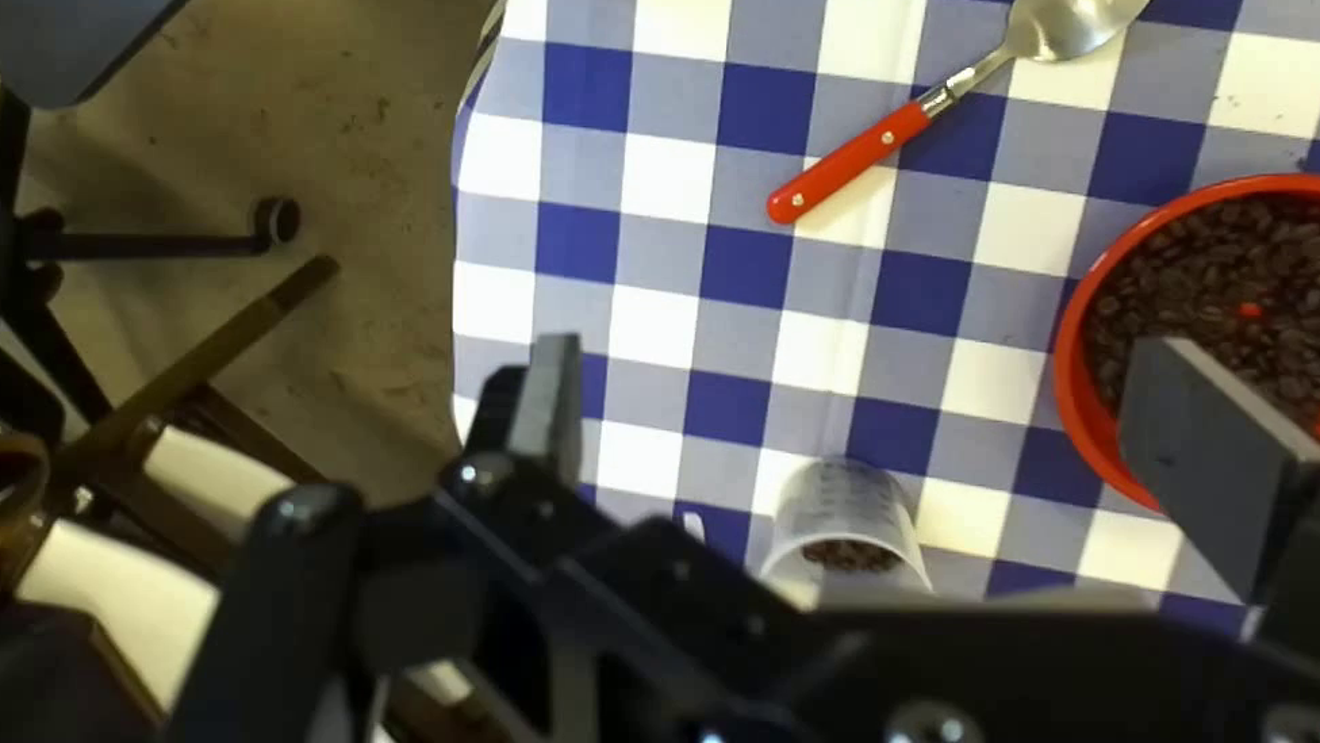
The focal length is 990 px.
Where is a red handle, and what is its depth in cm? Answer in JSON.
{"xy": [893, 131], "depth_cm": 46.4}
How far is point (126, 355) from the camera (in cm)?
150.6
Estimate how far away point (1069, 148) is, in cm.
46.2
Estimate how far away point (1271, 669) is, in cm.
7.8
